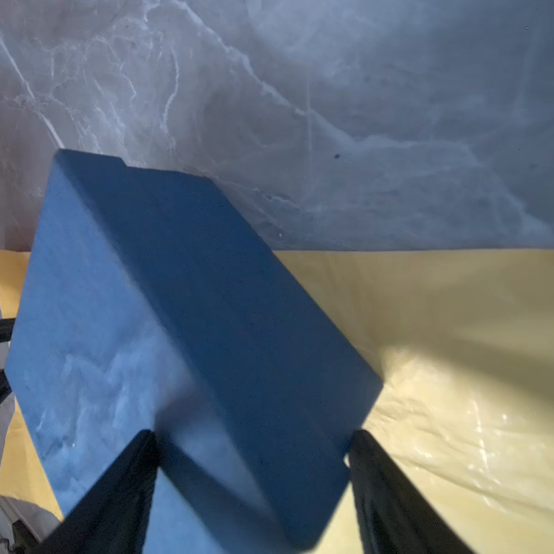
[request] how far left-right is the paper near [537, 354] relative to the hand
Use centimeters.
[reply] Right 9.0 cm.
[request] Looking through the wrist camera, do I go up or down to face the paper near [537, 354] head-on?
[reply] Up.
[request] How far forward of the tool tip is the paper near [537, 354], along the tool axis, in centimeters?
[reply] Around 1.2 cm.
